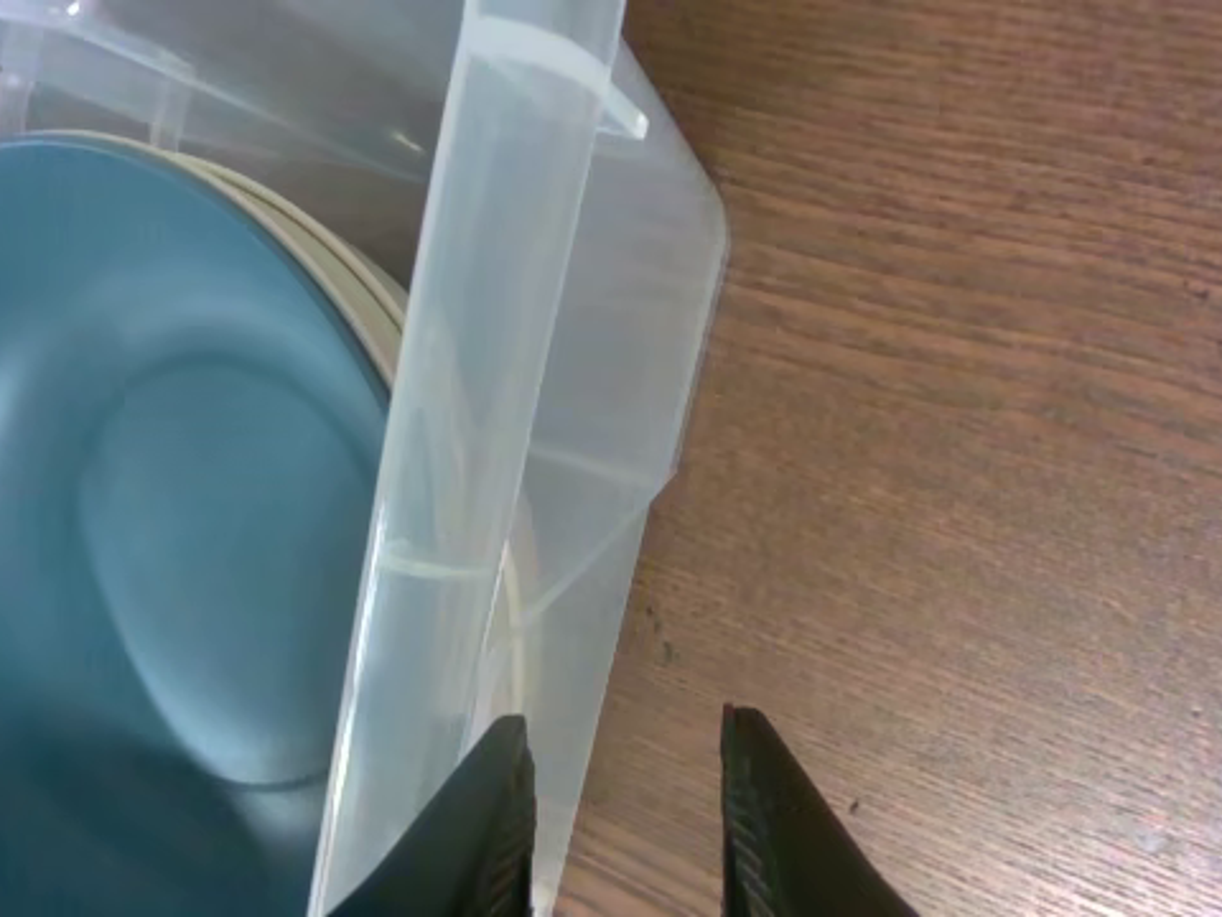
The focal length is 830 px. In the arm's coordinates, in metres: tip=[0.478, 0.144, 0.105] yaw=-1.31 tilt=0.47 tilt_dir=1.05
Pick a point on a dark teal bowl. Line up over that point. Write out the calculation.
Dark teal bowl: pixel (95, 393)
Where the gripper would land: (766, 556)
Offset right in the image ≈ -0.176 m
Offset up in the image ≈ 0.038 m
Image right, in the arm's axes = (cos(yaw), sin(yaw)) = (cos(-1.31), sin(-1.31)) = (0.258, -0.966)
Image up, in the arm's axes = (-sin(yaw), cos(yaw)) = (0.966, 0.258)
Move = offset right × image right + offset up × image up = -0.176 × (0.258, -0.966) + 0.038 × (0.966, 0.258) = (-0.009, 0.180) m
Target = tip + move = (0.478, 0.144) + (-0.009, 0.180) = (0.469, 0.324) m
Length of the move = √((-0.009)² + 0.180²) = 0.180 m
Lined up to begin with (within 0.02 m)? 0.180 ≥ 0.02, so no
